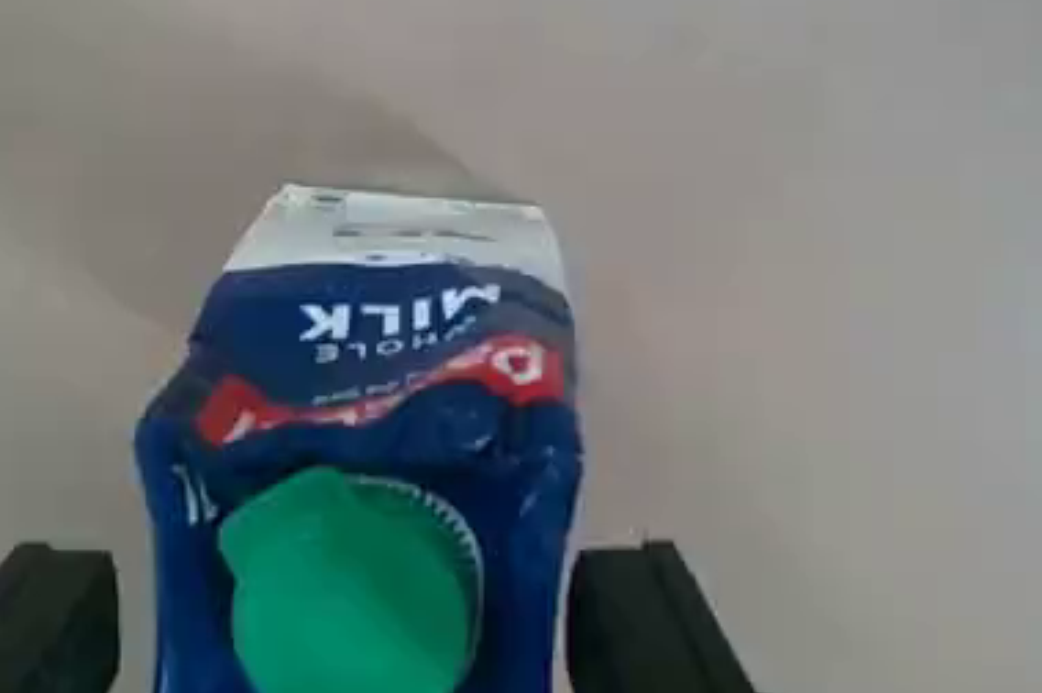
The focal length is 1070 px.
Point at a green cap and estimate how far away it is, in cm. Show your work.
Position in the image: (358, 570)
Edges: (235, 605), (477, 605)
Size in pixels = 477 - 235 = 242 px
Real size ~ 3.0 cm
Depth = focal length * real size / size in pixels = 1070 * 3.0 / 242 = 13.3 cm
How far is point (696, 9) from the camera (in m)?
0.30
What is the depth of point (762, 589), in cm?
34.8
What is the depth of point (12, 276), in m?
0.33
